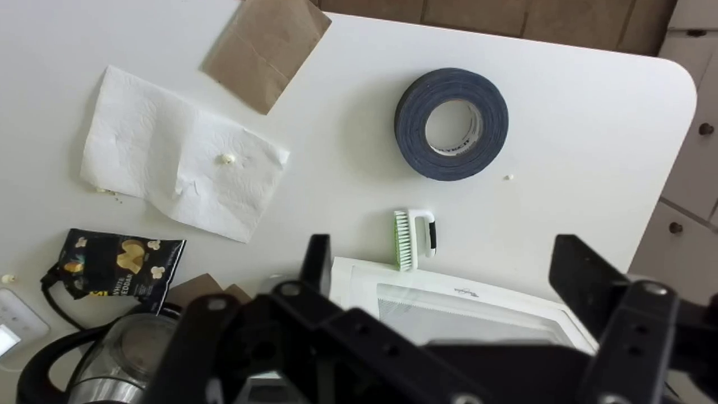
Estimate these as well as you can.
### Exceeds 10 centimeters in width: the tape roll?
Yes.

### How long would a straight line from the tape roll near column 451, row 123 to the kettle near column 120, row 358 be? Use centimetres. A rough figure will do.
Approx. 60 centimeters.

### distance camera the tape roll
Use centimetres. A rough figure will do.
Approx. 61 centimeters.

